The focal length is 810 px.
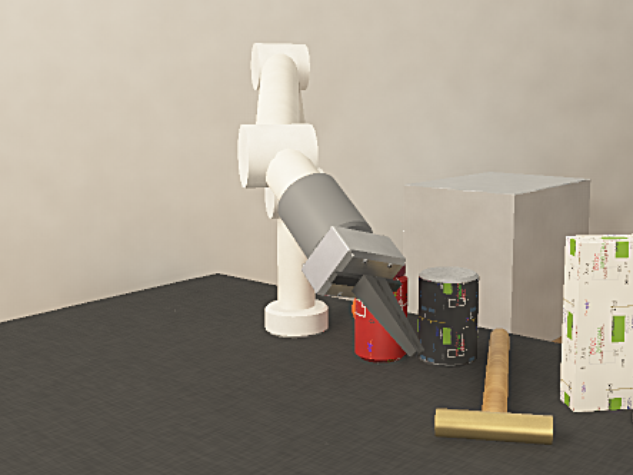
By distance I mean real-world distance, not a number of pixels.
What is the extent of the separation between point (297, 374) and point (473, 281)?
0.236 meters

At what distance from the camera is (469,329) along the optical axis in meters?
0.966

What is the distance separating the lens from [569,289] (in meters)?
0.827

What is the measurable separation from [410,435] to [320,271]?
0.192 metres

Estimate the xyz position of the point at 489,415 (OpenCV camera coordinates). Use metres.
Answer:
(0.164, 0.169, 0.761)

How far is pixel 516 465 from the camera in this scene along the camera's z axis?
71.4cm

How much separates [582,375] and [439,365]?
19.8 cm

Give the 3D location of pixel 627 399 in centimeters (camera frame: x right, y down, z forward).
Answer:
(32.6, 17.0, 82.9)

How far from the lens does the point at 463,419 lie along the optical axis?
762 millimetres

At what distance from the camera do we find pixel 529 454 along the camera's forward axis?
736 mm

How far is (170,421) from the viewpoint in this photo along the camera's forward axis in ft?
2.736

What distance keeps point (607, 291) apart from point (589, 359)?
7.4 cm

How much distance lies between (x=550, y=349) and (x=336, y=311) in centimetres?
34.0

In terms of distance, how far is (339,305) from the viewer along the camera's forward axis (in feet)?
4.142

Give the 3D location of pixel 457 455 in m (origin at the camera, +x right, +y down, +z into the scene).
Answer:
(0.130, 0.200, 0.738)

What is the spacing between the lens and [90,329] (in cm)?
115.8

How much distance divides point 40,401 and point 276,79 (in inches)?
18.21

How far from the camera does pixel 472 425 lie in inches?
29.87
